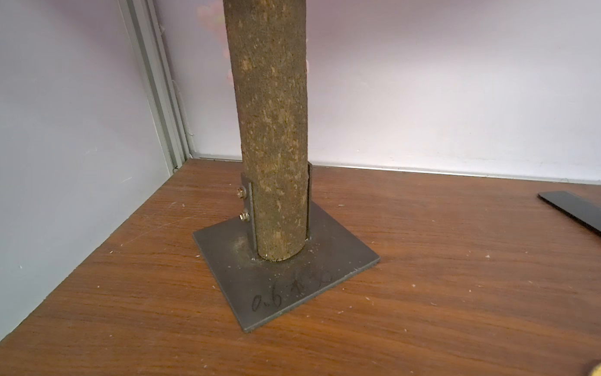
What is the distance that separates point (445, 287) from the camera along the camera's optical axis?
0.24 metres

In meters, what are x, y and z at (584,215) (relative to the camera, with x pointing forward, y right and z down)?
(0.316, 0.315, 0.029)

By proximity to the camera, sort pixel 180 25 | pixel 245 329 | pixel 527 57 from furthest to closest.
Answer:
pixel 180 25
pixel 527 57
pixel 245 329

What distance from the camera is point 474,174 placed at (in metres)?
0.41

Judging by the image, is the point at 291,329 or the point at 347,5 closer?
the point at 291,329

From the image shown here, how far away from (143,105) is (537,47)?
510 millimetres

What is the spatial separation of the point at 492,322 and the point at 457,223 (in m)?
0.12

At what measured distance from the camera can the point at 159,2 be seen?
0.42 m

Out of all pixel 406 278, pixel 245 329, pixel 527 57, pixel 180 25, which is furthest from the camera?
pixel 180 25

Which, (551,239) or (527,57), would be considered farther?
(527,57)

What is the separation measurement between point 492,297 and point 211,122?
0.43 metres

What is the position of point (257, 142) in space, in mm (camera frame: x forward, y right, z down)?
(212, -31, -29)

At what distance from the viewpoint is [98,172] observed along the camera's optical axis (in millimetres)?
356

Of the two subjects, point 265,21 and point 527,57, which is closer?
point 265,21

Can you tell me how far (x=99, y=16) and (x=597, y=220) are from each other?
596mm

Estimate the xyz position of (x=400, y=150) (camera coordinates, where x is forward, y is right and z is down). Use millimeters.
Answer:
(444, 150, -50)

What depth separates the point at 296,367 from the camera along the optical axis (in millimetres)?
186

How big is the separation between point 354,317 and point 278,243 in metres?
0.09

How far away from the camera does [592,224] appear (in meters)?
0.30

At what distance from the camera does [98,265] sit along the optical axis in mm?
279

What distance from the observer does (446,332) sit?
0.670 feet

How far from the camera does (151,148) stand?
0.44 metres

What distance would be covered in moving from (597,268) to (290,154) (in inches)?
11.60
